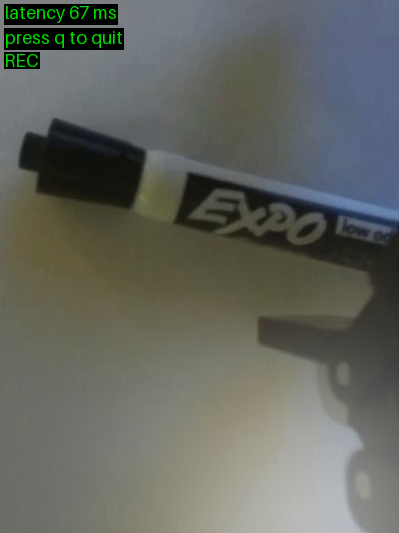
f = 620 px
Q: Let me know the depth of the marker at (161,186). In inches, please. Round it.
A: 6 in
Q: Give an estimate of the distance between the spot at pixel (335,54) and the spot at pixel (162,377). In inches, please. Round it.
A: 4 in
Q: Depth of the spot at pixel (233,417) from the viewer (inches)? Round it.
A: 6 in
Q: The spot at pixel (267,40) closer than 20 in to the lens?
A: yes
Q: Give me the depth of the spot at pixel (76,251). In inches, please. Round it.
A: 6 in
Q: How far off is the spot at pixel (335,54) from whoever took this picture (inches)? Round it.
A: 7 in
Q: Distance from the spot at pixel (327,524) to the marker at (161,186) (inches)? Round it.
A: 4 in
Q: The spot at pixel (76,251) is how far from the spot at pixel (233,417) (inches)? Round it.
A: 2 in
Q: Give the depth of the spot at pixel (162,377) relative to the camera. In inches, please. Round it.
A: 6 in
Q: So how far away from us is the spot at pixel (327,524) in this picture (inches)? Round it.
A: 7 in
